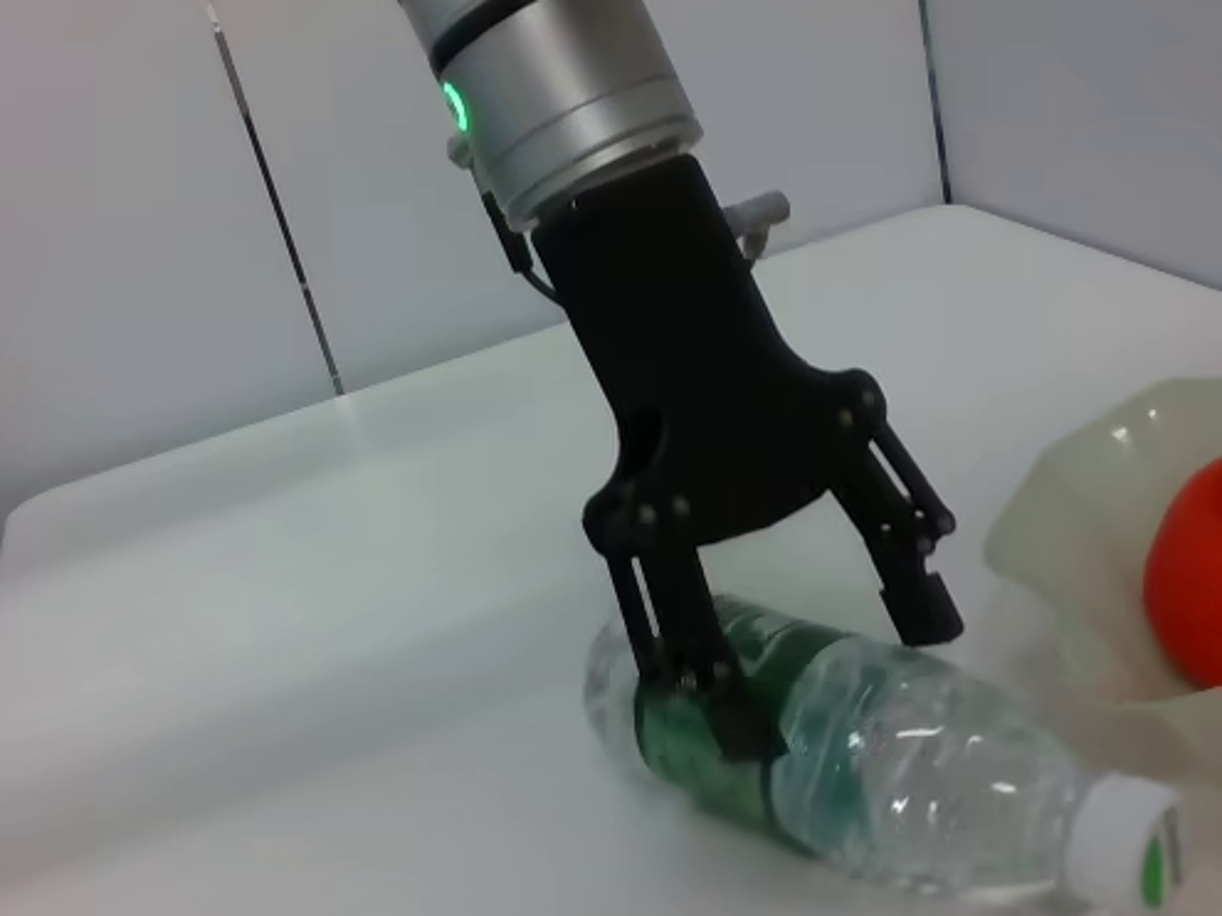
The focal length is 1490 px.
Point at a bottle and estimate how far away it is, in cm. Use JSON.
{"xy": [919, 781], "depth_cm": 35.3}
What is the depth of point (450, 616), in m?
0.606
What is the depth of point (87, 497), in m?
0.821
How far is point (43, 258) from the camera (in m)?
0.811
